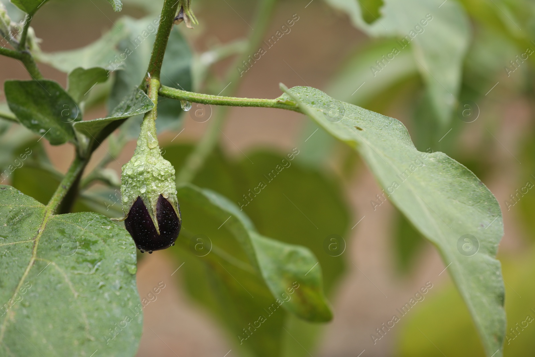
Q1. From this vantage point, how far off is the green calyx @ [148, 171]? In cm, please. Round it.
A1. The green calyx @ [148, 171] sits 27 centimeters from the camera.

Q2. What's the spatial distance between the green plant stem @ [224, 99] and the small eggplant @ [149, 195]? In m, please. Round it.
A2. The direct distance between the green plant stem @ [224, 99] and the small eggplant @ [149, 195] works out to 0.05 meters.

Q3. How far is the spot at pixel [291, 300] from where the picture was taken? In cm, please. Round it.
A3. From the viewpoint of this photo, the spot at pixel [291, 300] is 35 centimeters away.

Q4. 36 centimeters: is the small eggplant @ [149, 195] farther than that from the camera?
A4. no

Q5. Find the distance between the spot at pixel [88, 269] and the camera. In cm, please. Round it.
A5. The estimated depth of the spot at pixel [88, 269] from the camera is 26 centimeters.

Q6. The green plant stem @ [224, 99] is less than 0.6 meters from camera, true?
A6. yes

